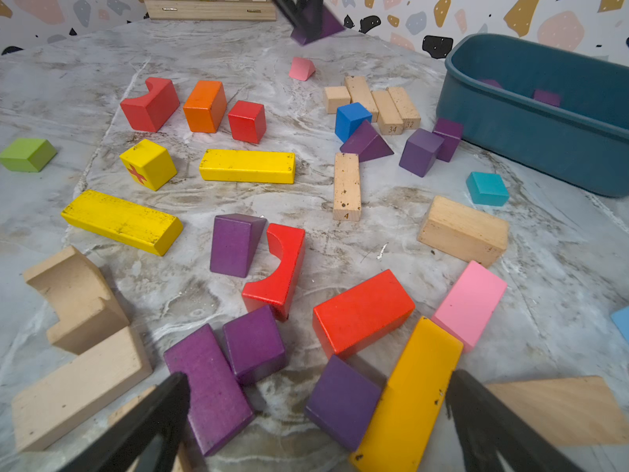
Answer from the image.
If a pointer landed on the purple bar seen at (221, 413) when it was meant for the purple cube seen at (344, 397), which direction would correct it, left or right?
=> right
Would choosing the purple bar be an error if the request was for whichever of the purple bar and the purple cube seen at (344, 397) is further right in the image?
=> yes
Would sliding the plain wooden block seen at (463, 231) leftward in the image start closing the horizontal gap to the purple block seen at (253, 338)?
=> yes
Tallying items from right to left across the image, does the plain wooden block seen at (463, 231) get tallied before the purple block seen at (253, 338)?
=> yes
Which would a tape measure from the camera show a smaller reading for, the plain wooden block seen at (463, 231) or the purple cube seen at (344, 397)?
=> the purple cube
